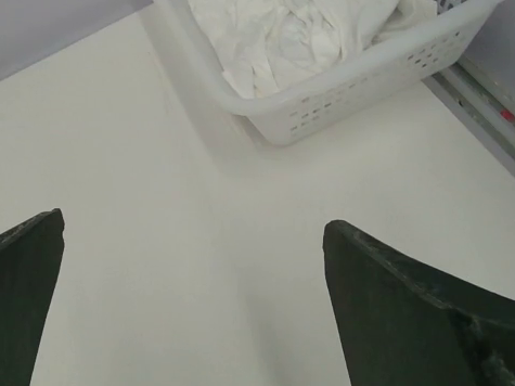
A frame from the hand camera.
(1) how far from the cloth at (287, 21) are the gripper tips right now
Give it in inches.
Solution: 15.0 inches
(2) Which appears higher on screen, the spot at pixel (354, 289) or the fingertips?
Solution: the fingertips
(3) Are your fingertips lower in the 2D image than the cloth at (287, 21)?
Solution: yes
